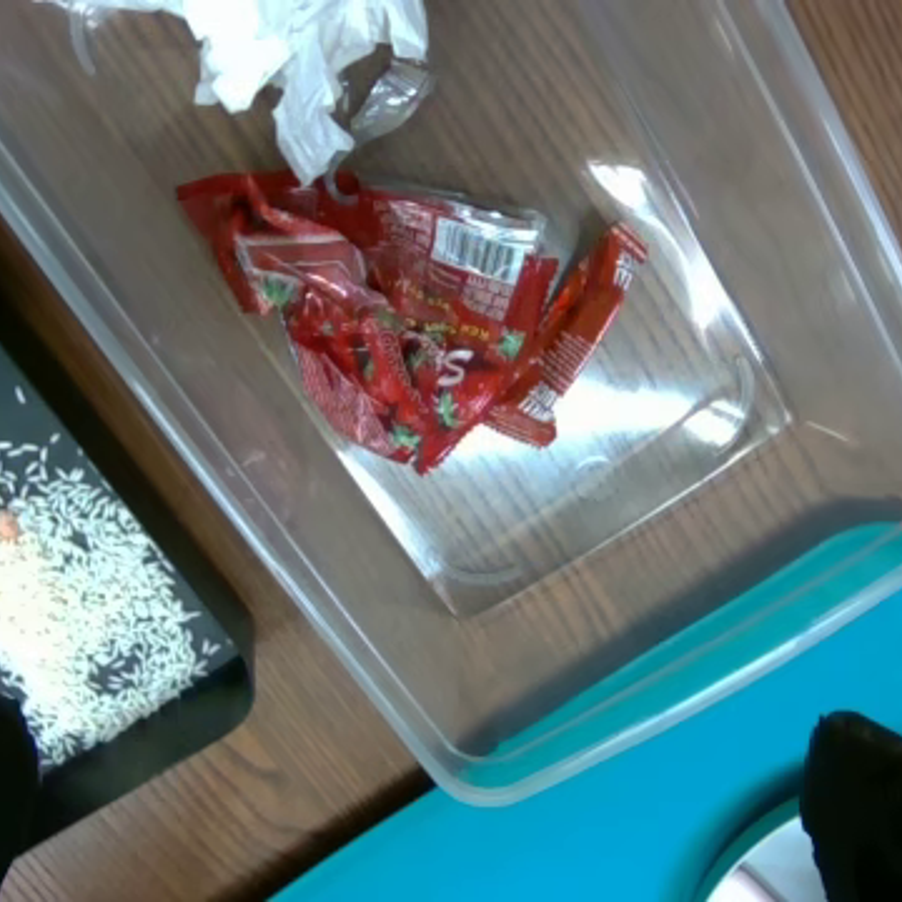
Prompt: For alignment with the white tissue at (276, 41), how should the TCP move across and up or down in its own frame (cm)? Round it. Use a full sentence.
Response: To center the white tissue at (276, 41) on the tool axis, the gripper moves 4 cm to the left and 8 cm up.

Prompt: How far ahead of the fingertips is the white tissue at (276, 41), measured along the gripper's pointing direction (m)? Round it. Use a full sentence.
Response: Along the tool axis, the white tissue at (276, 41) sits beyond the tool tip by 0.19 m.

